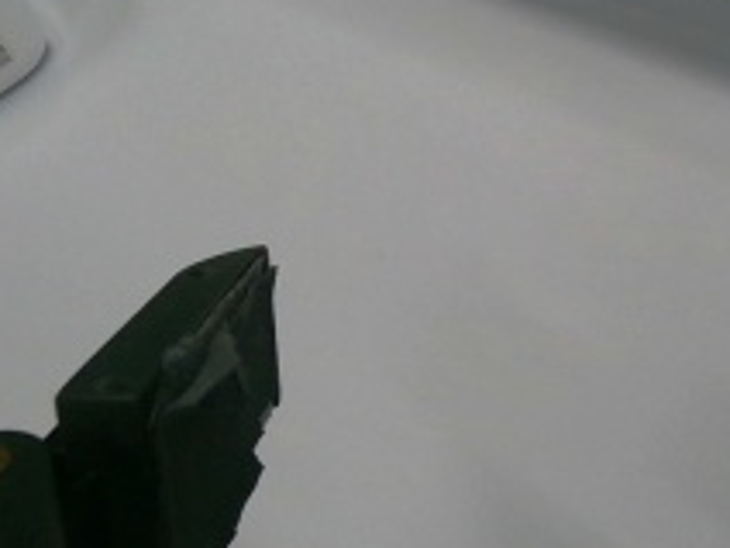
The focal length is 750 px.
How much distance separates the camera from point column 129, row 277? 27.5 centimetres
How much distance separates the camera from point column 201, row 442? 7.8 centimetres
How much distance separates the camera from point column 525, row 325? 21.2 centimetres
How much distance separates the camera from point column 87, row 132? 33.3 centimetres
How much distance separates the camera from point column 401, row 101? 28.2 centimetres
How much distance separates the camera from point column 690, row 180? 22.0 centimetres
